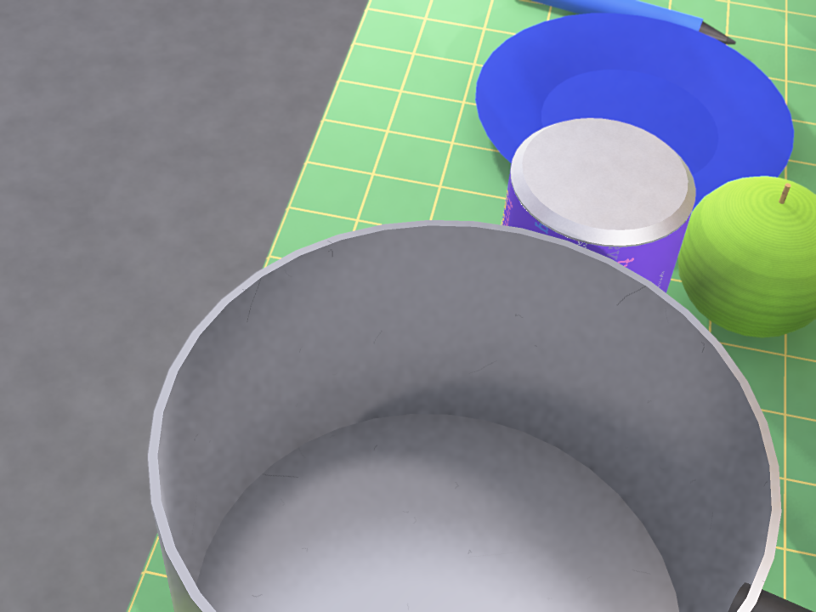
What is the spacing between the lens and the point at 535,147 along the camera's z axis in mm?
507

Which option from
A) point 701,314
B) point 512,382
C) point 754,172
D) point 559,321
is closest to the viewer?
point 559,321

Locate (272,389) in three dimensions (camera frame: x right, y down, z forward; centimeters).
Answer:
(-5.3, 3.3, 49.1)

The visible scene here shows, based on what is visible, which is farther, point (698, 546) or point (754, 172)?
point (754, 172)

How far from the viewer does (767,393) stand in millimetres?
572

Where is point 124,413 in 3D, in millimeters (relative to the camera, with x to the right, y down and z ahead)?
(-370, 140, 1647)

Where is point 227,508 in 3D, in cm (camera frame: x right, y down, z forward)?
(-7.2, 8.1, 50.6)

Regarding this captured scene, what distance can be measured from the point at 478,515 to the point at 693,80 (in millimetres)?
320

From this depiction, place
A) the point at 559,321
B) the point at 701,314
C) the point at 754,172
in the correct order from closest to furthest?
the point at 559,321 → the point at 701,314 → the point at 754,172

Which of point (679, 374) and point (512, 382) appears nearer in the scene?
point (679, 374)

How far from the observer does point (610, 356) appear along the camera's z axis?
486 mm

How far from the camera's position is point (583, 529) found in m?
0.513

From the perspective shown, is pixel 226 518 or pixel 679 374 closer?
pixel 679 374

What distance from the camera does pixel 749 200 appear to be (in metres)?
0.558

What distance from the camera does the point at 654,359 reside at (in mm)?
468

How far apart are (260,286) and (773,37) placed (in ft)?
1.446

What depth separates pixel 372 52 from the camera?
724mm

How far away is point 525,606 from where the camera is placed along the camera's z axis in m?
0.488

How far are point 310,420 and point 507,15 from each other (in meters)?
0.336

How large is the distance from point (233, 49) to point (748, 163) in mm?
1635

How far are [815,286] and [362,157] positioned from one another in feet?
0.790

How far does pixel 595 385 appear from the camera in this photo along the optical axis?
1.643 feet

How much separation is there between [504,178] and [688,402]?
0.754 feet
